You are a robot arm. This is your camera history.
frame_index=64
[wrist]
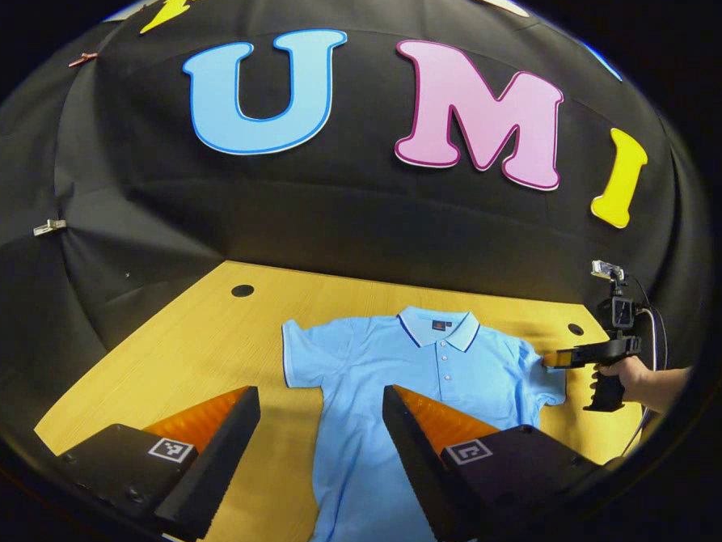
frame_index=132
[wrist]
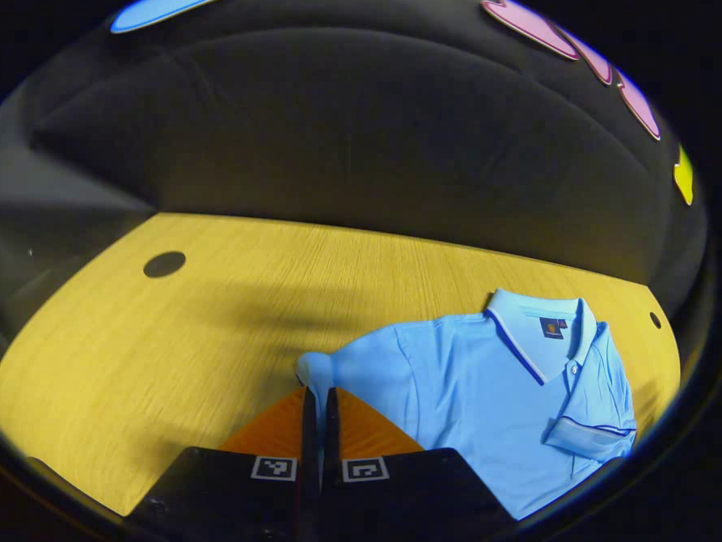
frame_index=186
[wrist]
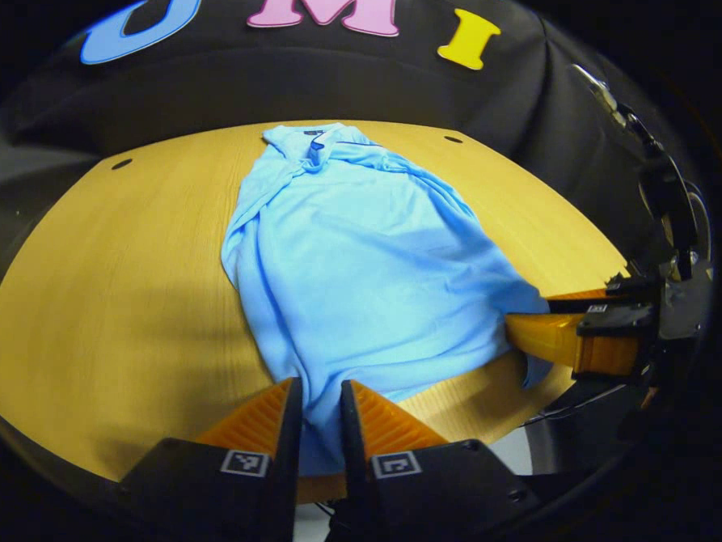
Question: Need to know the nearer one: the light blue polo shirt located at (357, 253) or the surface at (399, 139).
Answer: the light blue polo shirt located at (357, 253)

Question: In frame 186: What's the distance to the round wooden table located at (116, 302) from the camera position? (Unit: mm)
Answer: 142 millimeters

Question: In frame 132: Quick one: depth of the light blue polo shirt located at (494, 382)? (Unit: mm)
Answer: 172 millimeters

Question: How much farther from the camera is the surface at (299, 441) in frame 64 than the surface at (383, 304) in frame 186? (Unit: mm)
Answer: 58 millimeters

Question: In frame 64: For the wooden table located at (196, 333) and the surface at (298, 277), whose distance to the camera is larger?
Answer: the surface at (298, 277)

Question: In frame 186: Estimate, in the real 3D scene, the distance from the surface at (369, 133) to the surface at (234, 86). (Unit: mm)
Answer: 336 millimeters

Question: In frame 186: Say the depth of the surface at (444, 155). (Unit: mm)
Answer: 462 millimeters

